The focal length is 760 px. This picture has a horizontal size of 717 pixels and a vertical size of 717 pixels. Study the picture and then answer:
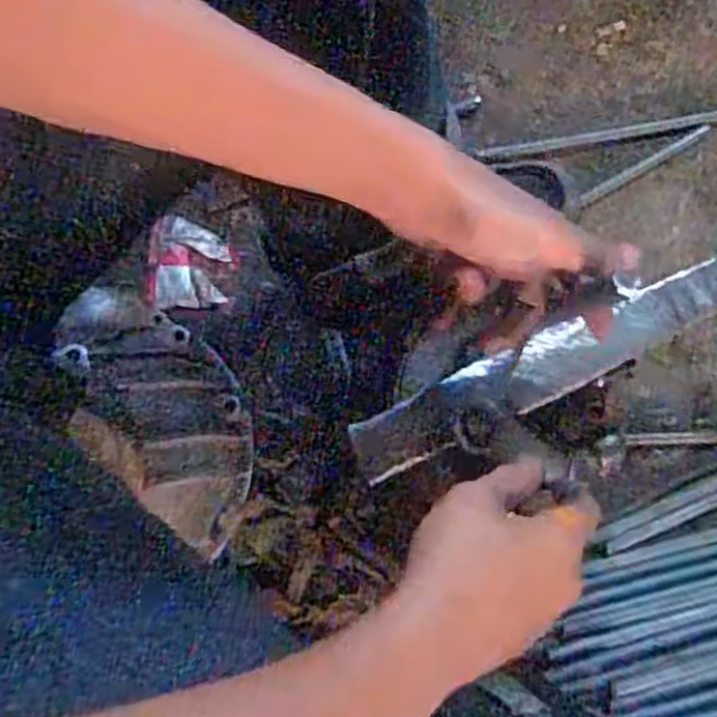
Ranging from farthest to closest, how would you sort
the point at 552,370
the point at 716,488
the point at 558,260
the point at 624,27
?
the point at 624,27
the point at 716,488
the point at 552,370
the point at 558,260

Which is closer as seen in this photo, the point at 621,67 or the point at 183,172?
the point at 183,172

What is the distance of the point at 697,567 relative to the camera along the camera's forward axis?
800 mm

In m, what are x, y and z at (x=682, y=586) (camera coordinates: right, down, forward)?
(0.346, 0.244, 0.794)

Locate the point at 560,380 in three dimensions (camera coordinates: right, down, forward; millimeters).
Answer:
(134, 14, 493)

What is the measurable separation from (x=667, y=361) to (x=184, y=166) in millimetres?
641

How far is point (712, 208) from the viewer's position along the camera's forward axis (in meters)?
0.862

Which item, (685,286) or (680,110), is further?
(680,110)

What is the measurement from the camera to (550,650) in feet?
2.514

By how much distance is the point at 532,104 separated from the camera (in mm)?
888

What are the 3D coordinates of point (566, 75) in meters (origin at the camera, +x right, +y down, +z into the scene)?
(0.255, -0.350, 0.892)

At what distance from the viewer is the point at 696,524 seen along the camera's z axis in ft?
2.663

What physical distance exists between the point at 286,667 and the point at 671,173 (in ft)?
2.489

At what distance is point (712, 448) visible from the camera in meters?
0.825

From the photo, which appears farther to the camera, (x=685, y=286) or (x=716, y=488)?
(x=716, y=488)

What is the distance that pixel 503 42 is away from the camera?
2.948ft

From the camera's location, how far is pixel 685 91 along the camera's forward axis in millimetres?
886

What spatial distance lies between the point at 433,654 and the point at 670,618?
0.541m

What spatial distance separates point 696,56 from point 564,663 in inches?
29.10

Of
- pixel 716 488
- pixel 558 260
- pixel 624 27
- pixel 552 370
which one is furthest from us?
pixel 624 27

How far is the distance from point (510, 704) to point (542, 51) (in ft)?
2.373

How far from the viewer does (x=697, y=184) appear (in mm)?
865

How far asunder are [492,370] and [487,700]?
0.316 m
